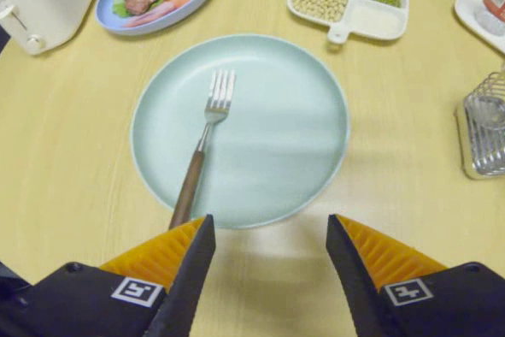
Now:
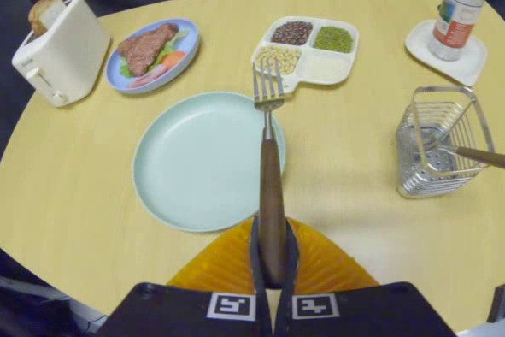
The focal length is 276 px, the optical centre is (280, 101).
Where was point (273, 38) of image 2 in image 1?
out of view
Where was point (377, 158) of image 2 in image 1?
[440, 130]
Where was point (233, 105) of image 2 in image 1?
[266, 53]
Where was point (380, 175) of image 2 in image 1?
[442, 149]
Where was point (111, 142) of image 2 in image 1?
[99, 97]
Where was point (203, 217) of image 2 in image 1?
[233, 202]
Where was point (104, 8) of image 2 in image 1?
out of view
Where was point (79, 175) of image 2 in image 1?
[56, 142]
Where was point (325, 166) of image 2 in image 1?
[386, 136]
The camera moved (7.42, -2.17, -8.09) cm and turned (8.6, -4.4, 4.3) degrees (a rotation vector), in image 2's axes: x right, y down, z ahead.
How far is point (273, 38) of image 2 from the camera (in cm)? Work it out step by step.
Same point in image 1: out of view, so can't triangulate
Depth by eye ≈ 48.5 cm
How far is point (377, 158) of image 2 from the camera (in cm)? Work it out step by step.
Same point in image 1: (440, 130)
Lens distortion: too large to triangulate
Depth by eye ≈ 31.5 cm
